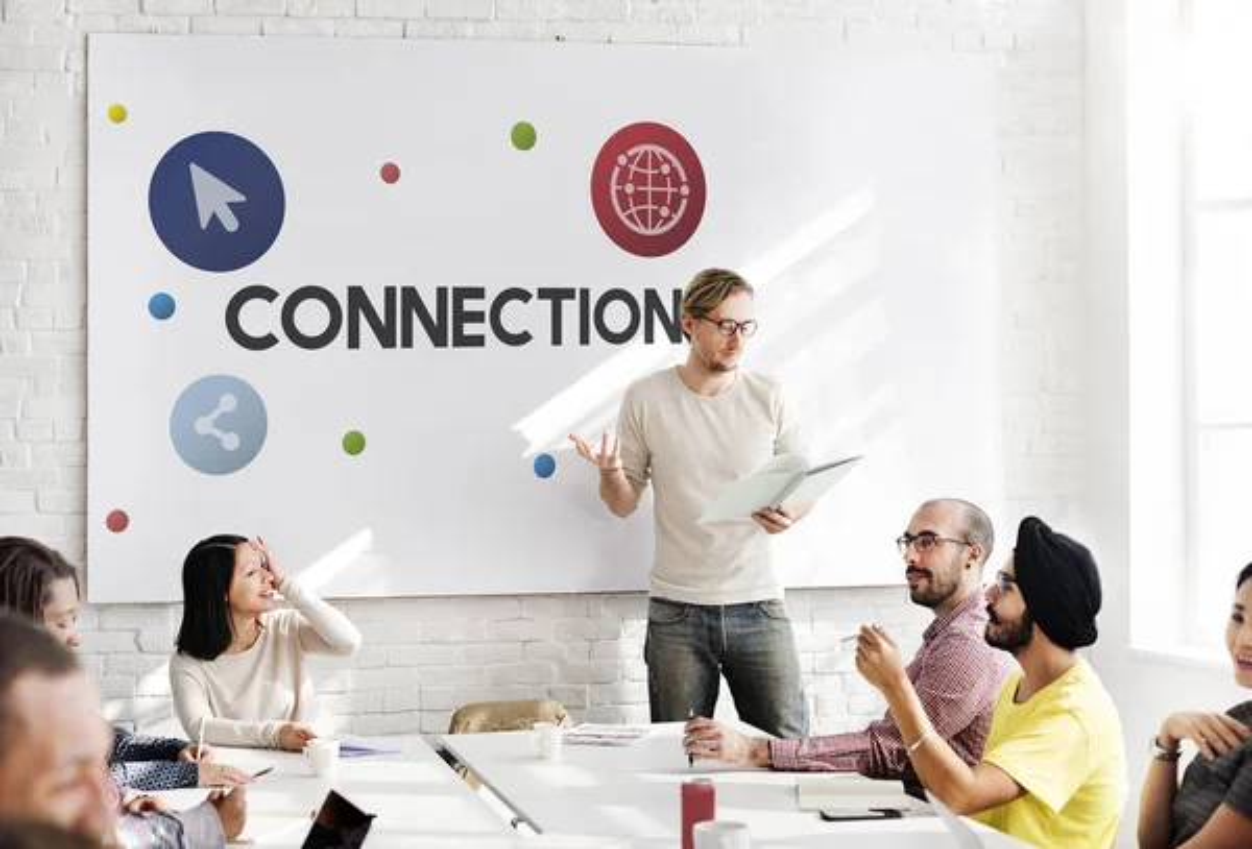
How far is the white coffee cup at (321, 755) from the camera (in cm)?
350.2
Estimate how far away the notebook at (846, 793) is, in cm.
314.3
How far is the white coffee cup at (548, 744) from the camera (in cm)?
371.1
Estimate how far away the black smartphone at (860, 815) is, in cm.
304.8
